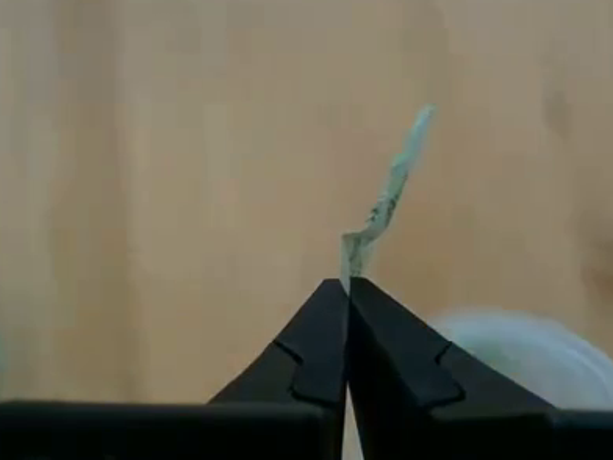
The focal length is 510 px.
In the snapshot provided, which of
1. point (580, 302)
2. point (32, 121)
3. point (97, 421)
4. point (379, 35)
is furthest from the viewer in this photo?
point (32, 121)

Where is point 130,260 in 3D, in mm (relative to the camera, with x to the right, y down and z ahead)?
(-102, 18, 288)

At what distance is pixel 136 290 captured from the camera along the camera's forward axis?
286 millimetres

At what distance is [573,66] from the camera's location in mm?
269

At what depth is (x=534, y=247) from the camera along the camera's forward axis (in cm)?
26.2

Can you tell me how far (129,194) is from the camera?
0.293 metres

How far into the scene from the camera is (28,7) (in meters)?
0.317

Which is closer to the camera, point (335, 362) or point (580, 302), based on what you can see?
point (335, 362)

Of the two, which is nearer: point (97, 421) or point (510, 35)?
point (97, 421)

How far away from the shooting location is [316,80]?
0.287 m

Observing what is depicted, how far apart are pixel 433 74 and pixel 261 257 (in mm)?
138

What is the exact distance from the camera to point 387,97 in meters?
0.280

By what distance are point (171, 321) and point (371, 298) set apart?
0.210 metres

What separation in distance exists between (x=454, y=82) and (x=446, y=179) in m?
0.054

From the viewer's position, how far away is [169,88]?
29.8cm

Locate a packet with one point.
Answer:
(391,196)

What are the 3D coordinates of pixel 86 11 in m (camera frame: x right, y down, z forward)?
(-0.141, -0.140, 0.311)

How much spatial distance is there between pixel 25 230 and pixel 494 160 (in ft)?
0.899
